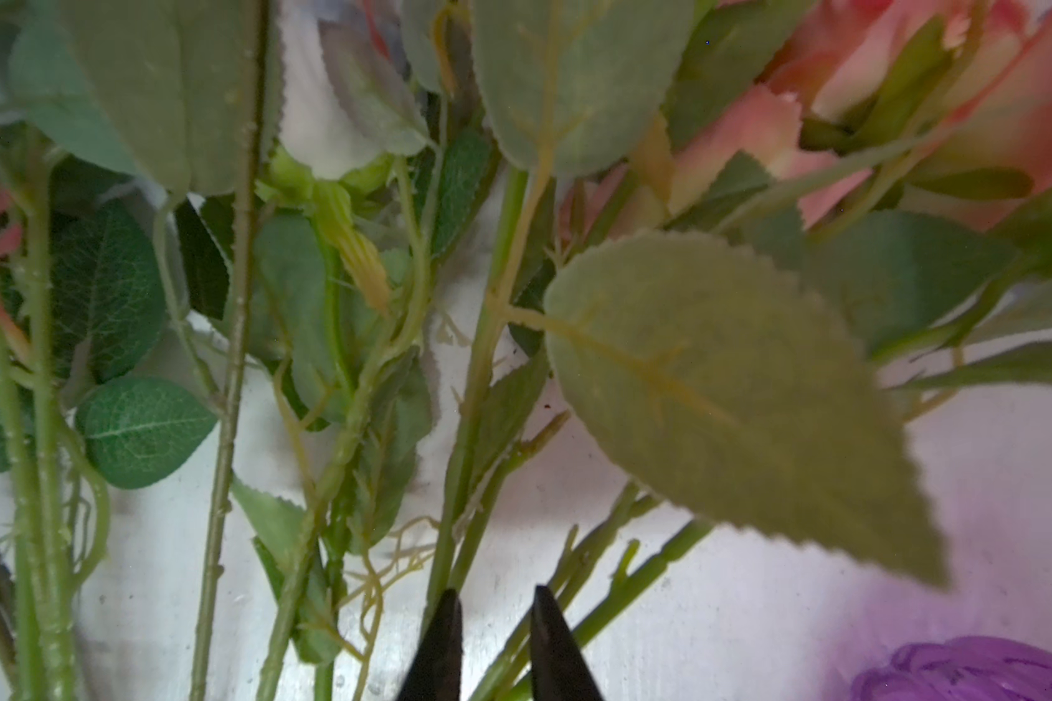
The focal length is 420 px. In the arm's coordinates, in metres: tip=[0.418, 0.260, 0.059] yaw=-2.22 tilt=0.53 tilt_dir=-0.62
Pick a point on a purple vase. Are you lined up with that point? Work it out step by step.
Purple vase: at (976, 691)
Going straight down, the gripper lands at: (486, 543)
Offset right in the image ≈ 0.132 m
Offset up in the image ≈ -0.028 m
Image right, in the arm's axes = (cos(yaw), sin(yaw)) = (cos(-2.22), sin(-2.22)) = (-0.605, -0.797)
Image up, in the arm's axes = (-sin(yaw), cos(yaw)) = (0.797, -0.605)
Move = offset right × image right + offset up × image up = 0.132 × (-0.605, -0.797) + (-0.028) × (0.797, -0.605) = (-0.102, -0.088) m
New position = tip + move = (0.418, 0.260) + (-0.102, -0.088) = (0.316, 0.172) m
Distance to move = √((-0.102)² + (-0.088)²) = 0.135 m
Lined up (within 0.02 m)? 0.135 ≥ 0.02, so no
